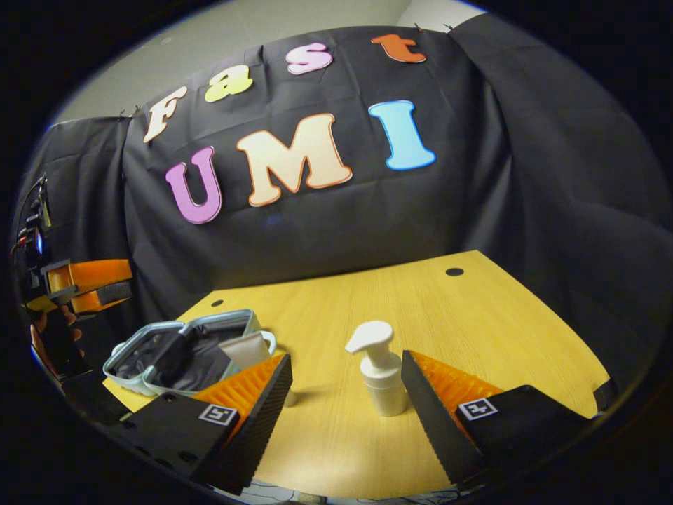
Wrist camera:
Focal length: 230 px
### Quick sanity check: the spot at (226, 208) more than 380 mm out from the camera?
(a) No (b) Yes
(b)

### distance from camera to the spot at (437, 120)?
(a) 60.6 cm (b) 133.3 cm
(a)

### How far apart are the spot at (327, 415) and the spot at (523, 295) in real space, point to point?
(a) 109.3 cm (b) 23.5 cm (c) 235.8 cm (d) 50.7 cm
(d)

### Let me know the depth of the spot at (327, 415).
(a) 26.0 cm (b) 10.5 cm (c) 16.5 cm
(a)

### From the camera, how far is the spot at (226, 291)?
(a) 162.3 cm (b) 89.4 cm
(b)

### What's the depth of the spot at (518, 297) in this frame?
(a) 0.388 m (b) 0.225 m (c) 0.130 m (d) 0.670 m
(a)

